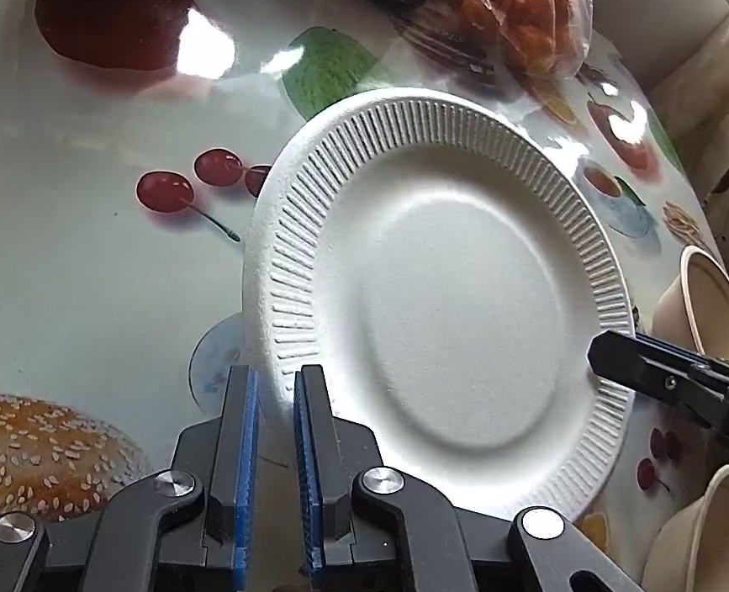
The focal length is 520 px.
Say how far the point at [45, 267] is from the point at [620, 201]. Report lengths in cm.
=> About 39.1 cm.
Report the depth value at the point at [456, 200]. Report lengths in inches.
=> Somewhere near 7.7 in.
